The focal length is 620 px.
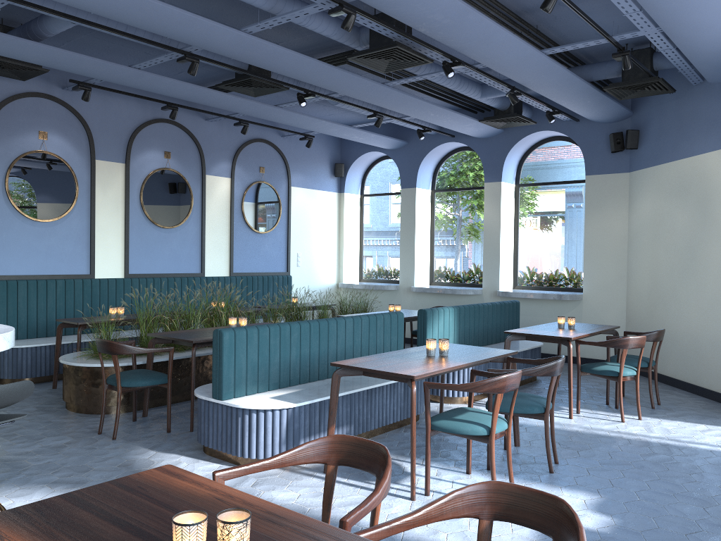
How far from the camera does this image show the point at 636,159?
27.2ft

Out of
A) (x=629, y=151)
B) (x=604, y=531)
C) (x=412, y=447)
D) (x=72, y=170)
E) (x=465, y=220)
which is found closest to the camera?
(x=604, y=531)

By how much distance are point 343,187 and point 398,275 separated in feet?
6.37

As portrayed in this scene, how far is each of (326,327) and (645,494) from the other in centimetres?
260

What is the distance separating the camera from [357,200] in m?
12.0

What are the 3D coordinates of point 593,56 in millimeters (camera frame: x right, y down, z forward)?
(2756, -2539, 7394)

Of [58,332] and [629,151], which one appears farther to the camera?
[629,151]

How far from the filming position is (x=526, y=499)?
6.09 feet

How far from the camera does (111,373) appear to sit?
570 centimetres

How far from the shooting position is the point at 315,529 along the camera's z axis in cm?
164

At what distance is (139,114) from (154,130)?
11.5 inches

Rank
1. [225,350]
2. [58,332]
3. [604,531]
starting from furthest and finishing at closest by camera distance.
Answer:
[58,332]
[225,350]
[604,531]

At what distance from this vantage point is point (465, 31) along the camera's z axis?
207 inches

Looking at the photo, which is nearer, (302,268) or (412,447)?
(412,447)

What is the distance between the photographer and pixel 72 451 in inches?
182

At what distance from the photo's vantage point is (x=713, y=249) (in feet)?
22.1

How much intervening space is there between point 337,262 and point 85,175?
16.4 ft

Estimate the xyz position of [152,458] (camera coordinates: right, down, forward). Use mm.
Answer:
(-1498, 1356, 4497)

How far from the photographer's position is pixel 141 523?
1.66 m

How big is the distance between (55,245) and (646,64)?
7.17m

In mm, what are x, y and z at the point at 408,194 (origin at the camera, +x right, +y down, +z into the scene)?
(831, -1304, 10756)

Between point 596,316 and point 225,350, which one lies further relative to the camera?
point 596,316

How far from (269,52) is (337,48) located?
4.98ft
